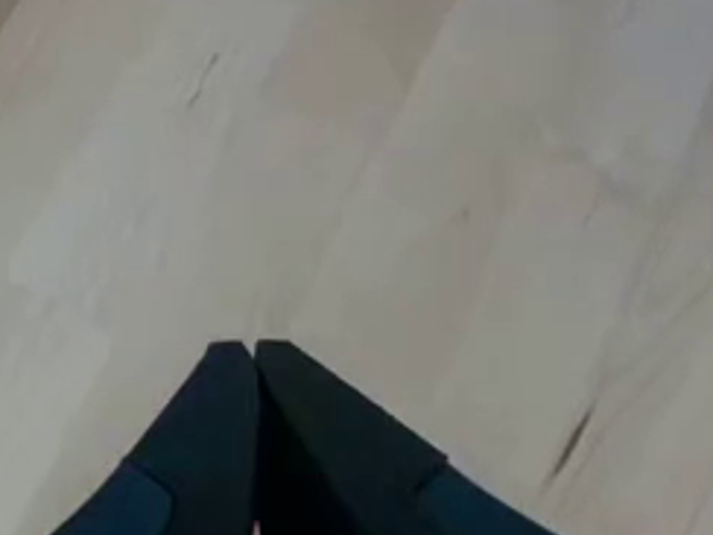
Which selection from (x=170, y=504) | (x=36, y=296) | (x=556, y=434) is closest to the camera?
(x=170, y=504)

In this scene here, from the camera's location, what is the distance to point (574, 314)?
0.338 metres

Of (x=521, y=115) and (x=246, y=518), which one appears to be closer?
(x=246, y=518)

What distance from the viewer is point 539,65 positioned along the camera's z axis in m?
0.356

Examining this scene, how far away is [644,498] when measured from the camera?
0.330 m

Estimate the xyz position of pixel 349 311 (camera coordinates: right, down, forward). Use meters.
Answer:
(-0.004, 0.014, 0.323)

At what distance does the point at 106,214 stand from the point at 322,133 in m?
0.081

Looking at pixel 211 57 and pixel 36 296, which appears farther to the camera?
pixel 211 57

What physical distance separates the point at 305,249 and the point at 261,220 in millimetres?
18

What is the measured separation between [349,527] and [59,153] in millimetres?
270

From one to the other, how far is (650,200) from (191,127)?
161 millimetres

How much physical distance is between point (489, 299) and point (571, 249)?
34 mm

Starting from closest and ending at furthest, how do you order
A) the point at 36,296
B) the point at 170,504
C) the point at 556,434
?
1. the point at 170,504
2. the point at 36,296
3. the point at 556,434

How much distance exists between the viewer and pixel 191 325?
0.311 m

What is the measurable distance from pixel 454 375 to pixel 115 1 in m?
0.176

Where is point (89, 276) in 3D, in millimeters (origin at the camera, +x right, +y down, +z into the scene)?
(-89, 3, 307)

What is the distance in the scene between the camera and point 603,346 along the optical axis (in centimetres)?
33.8

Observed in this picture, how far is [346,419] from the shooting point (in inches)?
3.38

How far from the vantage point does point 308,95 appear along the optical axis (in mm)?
337

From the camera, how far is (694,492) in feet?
1.095

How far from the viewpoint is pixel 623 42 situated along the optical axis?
364 millimetres

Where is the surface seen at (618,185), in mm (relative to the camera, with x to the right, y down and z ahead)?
(88, -29, 352)

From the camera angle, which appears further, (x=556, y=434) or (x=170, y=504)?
(x=556, y=434)
